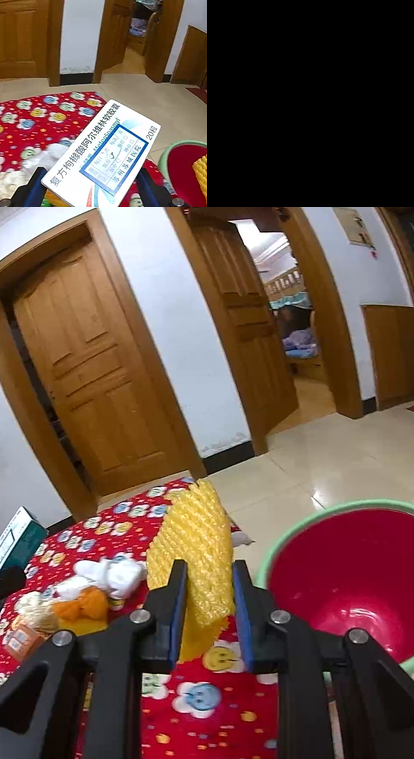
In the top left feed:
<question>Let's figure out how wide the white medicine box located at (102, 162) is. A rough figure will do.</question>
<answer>The estimated width of the white medicine box located at (102, 162) is 5 cm.</answer>
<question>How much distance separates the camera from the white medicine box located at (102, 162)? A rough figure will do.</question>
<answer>From the lens, the white medicine box located at (102, 162) is about 11 cm away.</answer>
